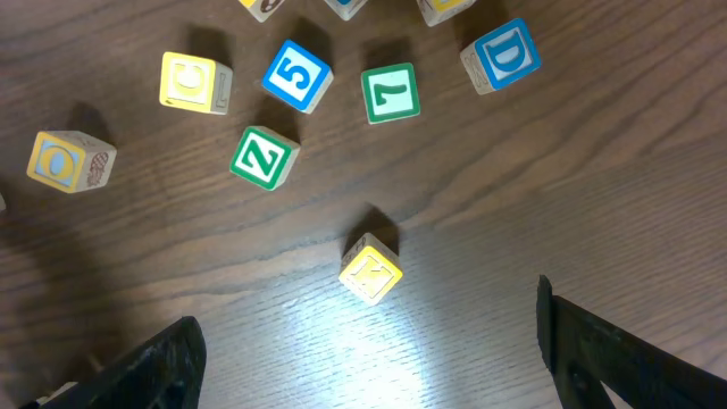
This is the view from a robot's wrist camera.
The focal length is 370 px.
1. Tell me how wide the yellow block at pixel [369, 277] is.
1.2 inches.
